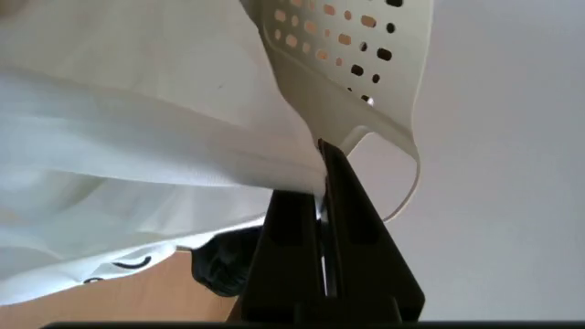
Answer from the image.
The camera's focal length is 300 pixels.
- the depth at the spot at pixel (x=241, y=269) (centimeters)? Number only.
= 31
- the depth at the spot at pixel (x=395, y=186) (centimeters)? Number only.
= 81
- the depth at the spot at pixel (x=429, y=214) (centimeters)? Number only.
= 75
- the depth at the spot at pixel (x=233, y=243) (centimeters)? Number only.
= 31
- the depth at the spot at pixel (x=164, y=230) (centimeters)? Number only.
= 18
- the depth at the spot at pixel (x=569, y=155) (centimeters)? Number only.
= 57
